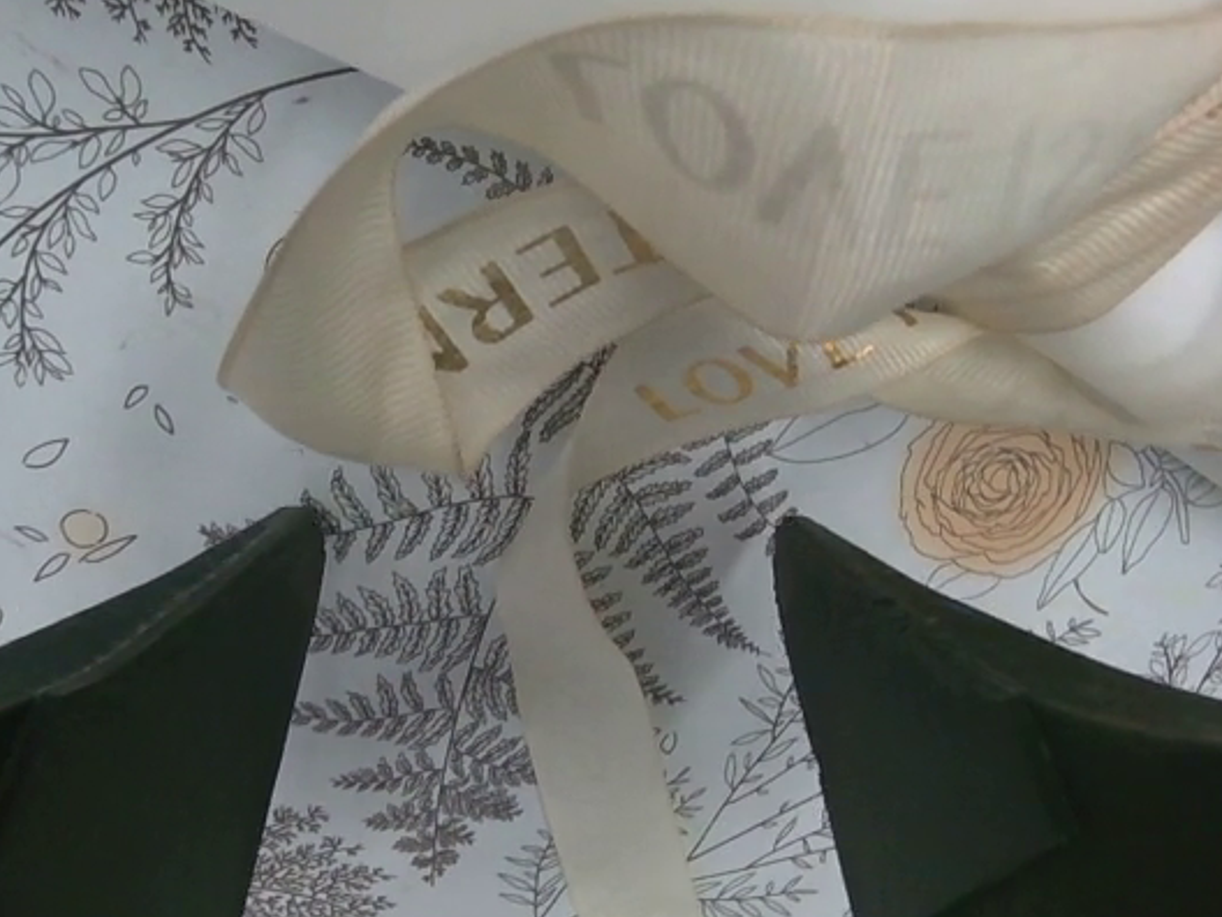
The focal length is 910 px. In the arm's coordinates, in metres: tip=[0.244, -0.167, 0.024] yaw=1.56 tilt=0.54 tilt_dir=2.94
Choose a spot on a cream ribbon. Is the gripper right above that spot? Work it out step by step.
Cream ribbon: at (806, 172)
Where the gripper would land: (541, 514)
Error right in the picture ≈ 0.011 m
Error up in the picture ≈ 0.062 m
Picture right, in the arm's axes = (cos(yaw), sin(yaw)) = (cos(1.56), sin(1.56)) = (0.011, 1.000)
Picture up, in the arm's axes = (-sin(yaw), cos(yaw)) = (-1.000, 0.011)
Move = error right · picture right + error up · picture up = 0.011 · (0.011, 1.000) + 0.062 · (-1.000, 0.011) = (-0.062, 0.012) m
New position = tip + move = (0.244, -0.167) + (-0.062, 0.012) = (0.182, -0.155) m
Distance to move = √((-0.062)² + 0.012²) = 0.063 m
Lined up (within 0.02 m)? 0.063 ≥ 0.02, so no
